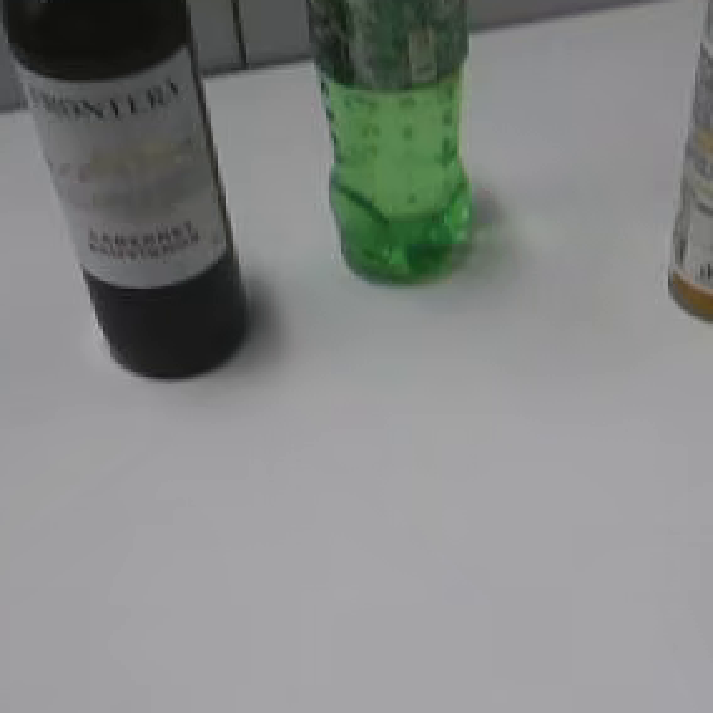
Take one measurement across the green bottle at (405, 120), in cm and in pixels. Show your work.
True size ≈ 5.6 cm
Opposite edges: (331, 122), (459, 119)
Apparent size = √((459 − 331)² + (122 − 119)²) = 128 px
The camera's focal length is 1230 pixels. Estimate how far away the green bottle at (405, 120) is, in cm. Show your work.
Depth = focal length × true size ÷ apparent size = 1230 × 5.6 ÷ 128 = 53.8 cm
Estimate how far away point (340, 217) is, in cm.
58.5
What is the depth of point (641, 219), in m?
0.616
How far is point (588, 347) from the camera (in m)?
0.558
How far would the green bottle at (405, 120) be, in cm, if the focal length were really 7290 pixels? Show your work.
Depth = focal length × true size ÷ apparent size = 7290 × 5.6 ÷ 128 = 318.9 cm
